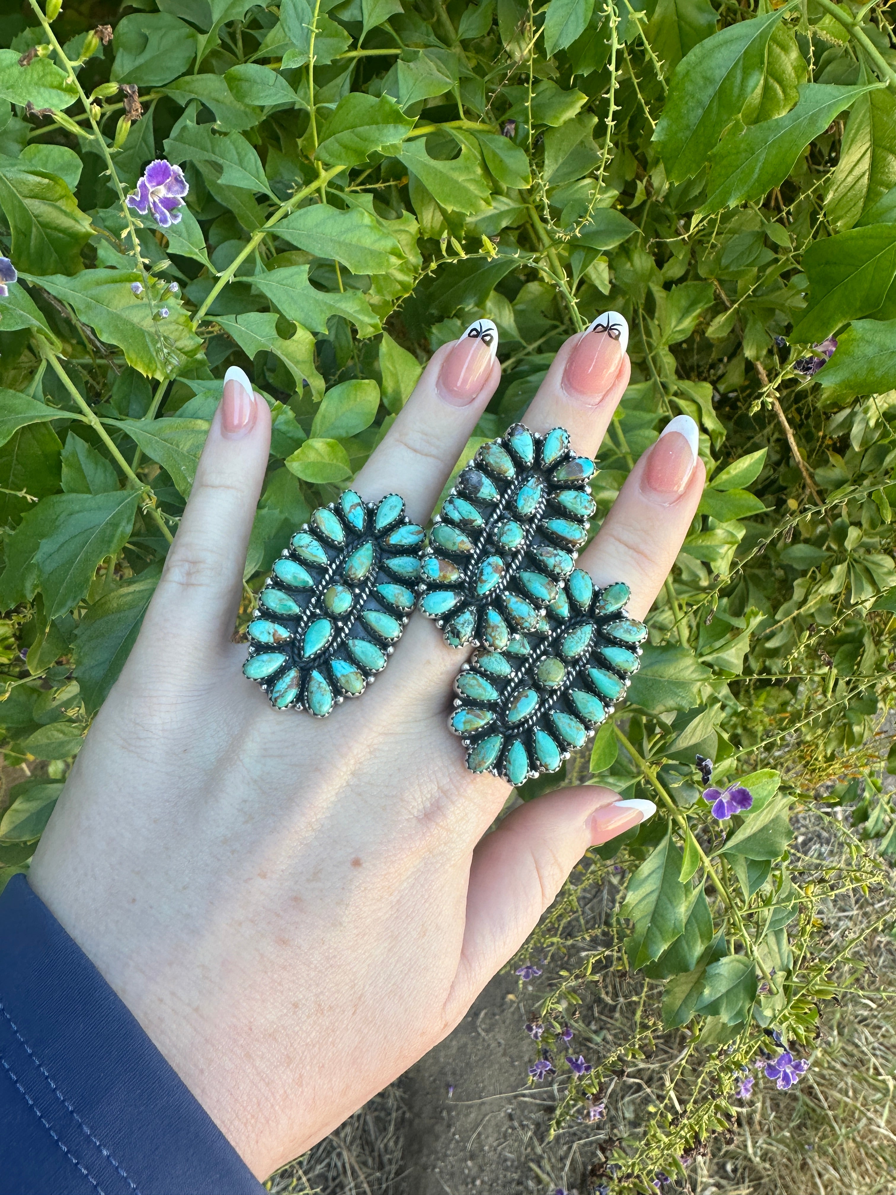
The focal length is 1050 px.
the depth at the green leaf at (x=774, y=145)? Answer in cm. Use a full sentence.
The distance from the camera to the green leaf at (x=774, y=145) is 24.0 cm.

